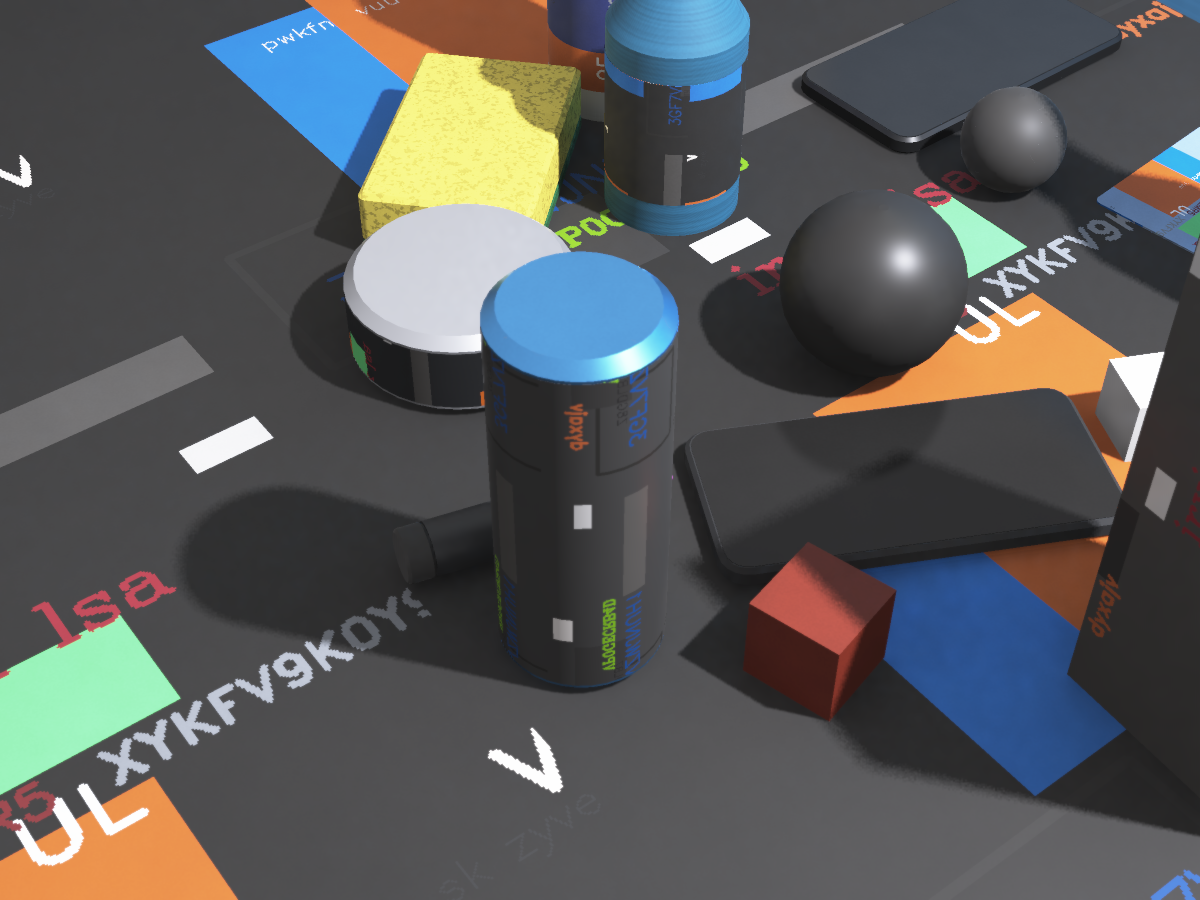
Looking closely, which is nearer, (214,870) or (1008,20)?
(214,870)

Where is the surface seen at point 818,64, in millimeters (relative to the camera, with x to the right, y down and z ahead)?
(98, -172, 779)

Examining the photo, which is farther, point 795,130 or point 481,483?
point 795,130

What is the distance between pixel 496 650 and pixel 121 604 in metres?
0.12

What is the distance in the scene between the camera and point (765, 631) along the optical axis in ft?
1.72

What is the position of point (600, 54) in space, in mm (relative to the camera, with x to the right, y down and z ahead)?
(0, -167, 737)

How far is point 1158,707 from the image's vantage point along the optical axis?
0.51 meters

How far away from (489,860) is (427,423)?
18.3 cm

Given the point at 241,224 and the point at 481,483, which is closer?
the point at 481,483

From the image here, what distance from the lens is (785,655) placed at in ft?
1.72

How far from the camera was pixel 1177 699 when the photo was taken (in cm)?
50.0

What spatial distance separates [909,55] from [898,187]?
0.298 ft

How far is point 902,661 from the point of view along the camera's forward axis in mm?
546

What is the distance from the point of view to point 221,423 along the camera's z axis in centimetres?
62.3

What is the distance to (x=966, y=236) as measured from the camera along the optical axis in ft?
2.31

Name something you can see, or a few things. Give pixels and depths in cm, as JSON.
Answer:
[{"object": "can", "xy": [434, 297], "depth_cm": 61.9}, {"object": "cube", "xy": [818, 630], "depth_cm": 51.4}]

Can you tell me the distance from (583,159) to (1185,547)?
0.35 meters

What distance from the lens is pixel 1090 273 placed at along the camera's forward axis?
2.249 feet
